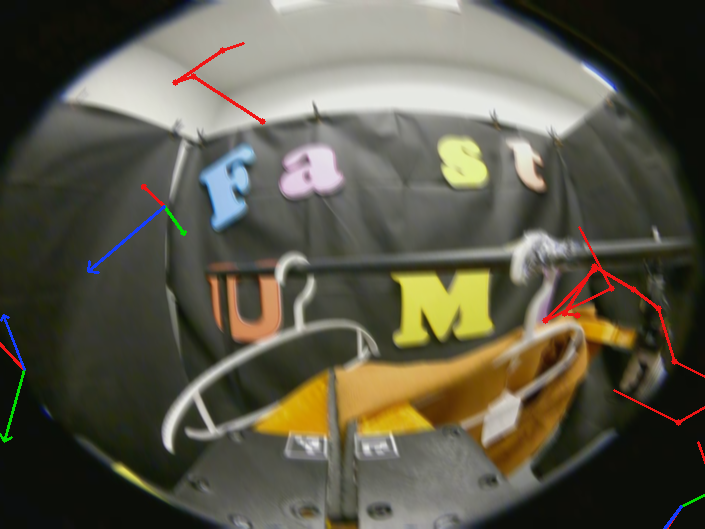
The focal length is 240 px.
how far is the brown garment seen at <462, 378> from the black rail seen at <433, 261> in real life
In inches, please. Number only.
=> 3.7
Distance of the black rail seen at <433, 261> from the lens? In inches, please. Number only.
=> 6.4
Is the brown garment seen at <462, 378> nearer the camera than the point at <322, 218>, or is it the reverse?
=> brown garment seen at <462, 378>
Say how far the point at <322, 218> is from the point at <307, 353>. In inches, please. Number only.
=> 17.6
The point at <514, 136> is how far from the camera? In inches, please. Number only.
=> 25.4
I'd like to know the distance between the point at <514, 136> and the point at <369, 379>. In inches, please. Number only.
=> 42.2
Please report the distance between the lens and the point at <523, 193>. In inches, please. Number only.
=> 24.4
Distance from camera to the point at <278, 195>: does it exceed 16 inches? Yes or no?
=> Yes
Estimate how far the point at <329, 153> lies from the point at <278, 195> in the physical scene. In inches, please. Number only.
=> 9.1
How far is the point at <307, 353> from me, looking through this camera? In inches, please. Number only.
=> 24.3
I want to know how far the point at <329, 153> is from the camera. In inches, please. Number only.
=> 27.1
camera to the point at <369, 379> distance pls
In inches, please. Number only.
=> 4.6
